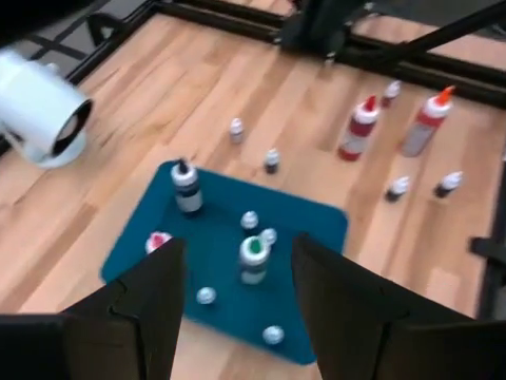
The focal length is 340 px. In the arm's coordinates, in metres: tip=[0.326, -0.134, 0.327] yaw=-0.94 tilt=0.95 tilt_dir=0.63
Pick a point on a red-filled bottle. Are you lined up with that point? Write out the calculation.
Red-filled bottle: pixel (366, 115)
Spot straight below the gripper: (222, 377)
Gap right in the image ≈ 0.197 m
Gap up in the image ≈ 0.298 m
Image right, in the arm's axes = (cos(yaw), sin(yaw)) = (cos(-0.94), sin(-0.94)) = (0.590, -0.808)
Image up, in the arm's axes = (-sin(yaw), cos(yaw)) = (0.808, 0.590)
Move = gap right * image right + gap up * image up = 0.197 * (0.590, -0.808) + 0.298 * (0.808, 0.590) = (0.357, 0.017) m
New position = tip + move = (0.326, -0.134) + (0.357, 0.017) = (0.683, -0.117) m
Length of the move = sqrt(0.357^2 + 0.017^2) = 0.357 m
Lined up (within 0.02 m)? 0.357 >= 0.02, so no
